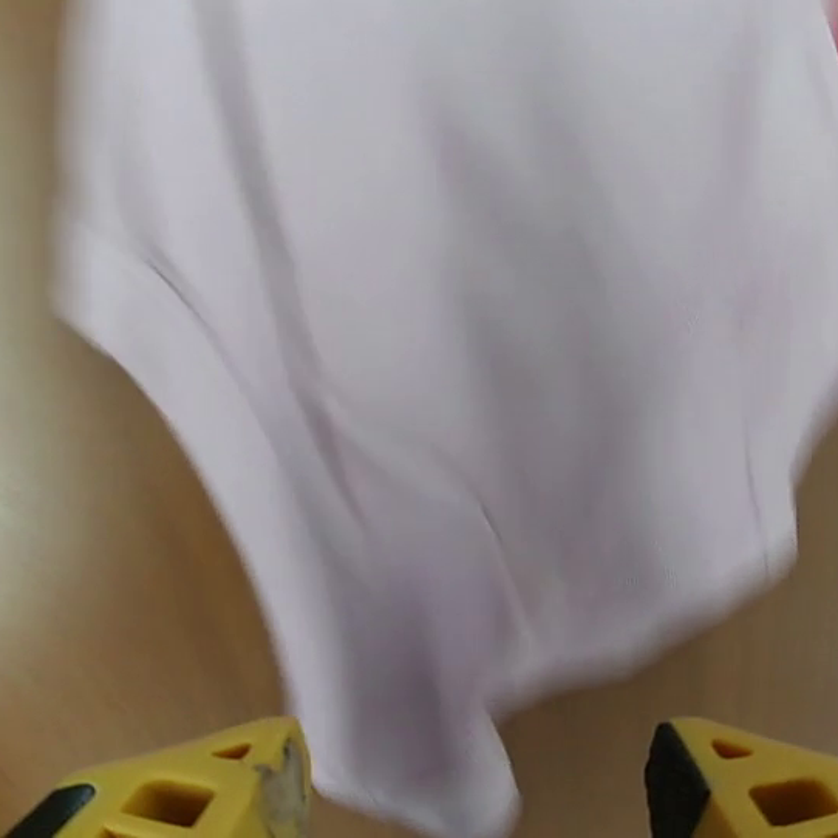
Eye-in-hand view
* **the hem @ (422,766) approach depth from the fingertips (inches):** 3.1
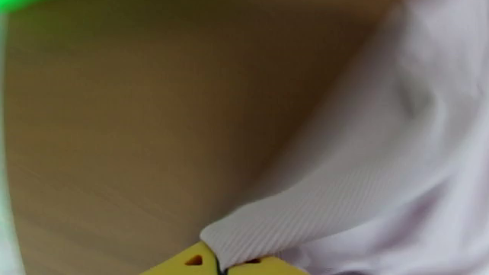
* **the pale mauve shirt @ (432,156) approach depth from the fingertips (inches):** 3.6
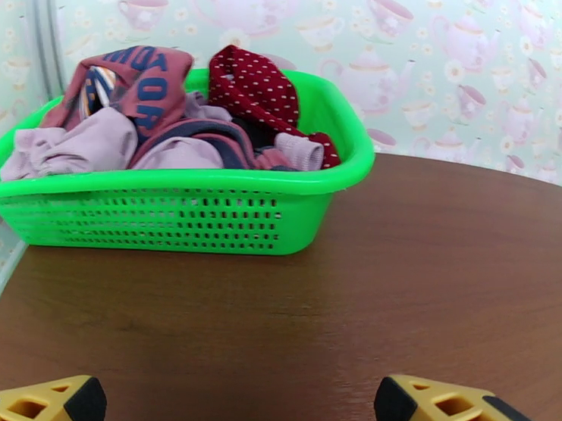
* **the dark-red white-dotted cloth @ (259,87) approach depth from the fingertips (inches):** 11.8
